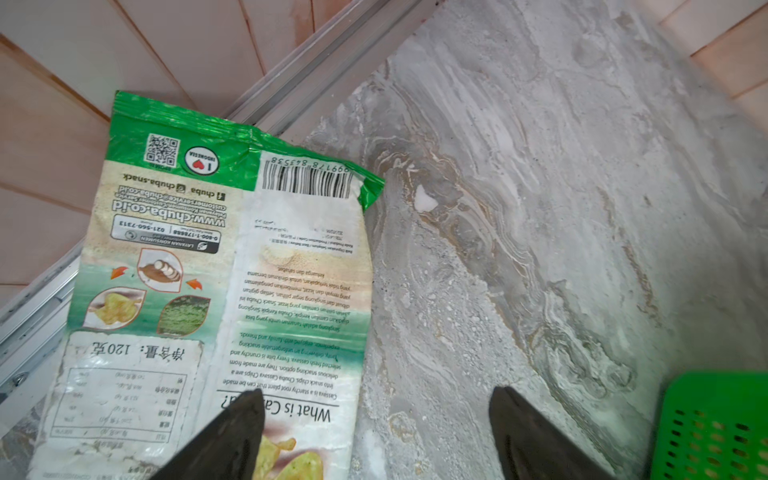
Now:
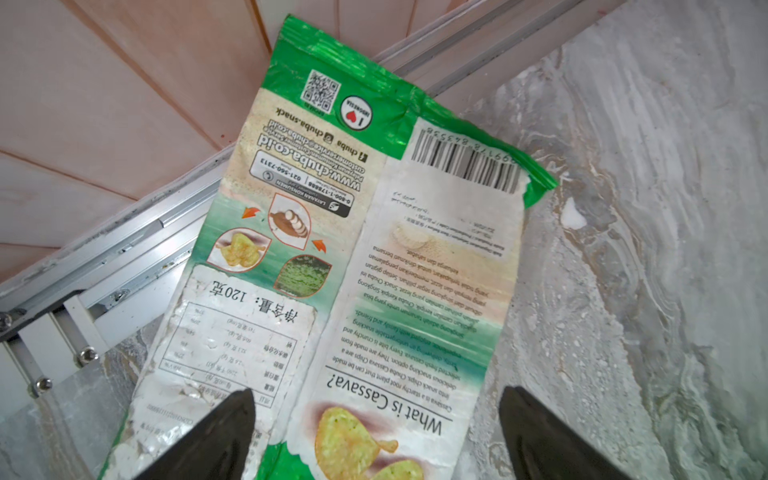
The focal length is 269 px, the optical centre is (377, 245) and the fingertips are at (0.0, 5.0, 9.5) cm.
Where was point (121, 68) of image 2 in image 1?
out of view
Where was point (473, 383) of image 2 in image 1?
[352, 368]
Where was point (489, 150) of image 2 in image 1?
[327, 165]
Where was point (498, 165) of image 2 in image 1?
[334, 176]
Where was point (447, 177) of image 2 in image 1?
[296, 196]
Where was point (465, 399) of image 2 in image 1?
[347, 384]
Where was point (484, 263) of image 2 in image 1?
[341, 262]
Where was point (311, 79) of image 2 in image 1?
[150, 141]
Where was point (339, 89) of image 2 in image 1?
[180, 144]
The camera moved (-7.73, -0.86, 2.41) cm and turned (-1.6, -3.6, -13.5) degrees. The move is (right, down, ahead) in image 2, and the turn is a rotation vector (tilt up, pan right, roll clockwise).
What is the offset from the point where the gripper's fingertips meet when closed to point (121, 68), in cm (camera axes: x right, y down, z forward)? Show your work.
In image 1: out of view, so can't triangulate
Depth by eye ≈ 12.7 cm
Right of the camera ≈ -12.1 cm
Down from the camera ≈ -7.9 cm
Offset = (right, down, depth) - fingertips = (-12.1, -7.9, 12.7) - (0.0, 5.0, 9.5) = (-12.1, -12.9, 3.2) cm
Between the fingers? no
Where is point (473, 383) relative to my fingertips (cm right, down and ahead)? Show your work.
In image 1: (352, 368)
Lens distortion: small
With the camera's turn undone = (352, 368) rotated by (1.6, 3.6, 13.5) degrees = (342, 351)
Shift in x = 342 - 473 = -131 px
Pixels from centre = 342 - 377 = -35 px
Depth = (focal length × move right - pixels from centre × move ahead) / shift = (269 × (-7.73) - (-35) × 2.41) / (-131) = (-2079.37 - (-84.35)) / (-131) = -1995.02 / (-131) = 15.2 cm
Right of the camera ≈ 5.5 cm
Down from the camera ≈ 7.3 cm
Offset = (right, down, depth) - fingertips = (5.5, 7.3, 15.2) - (0.0, 5.0, 9.5) = (5.5, 2.3, 5.7) cm
Between the fingers? no
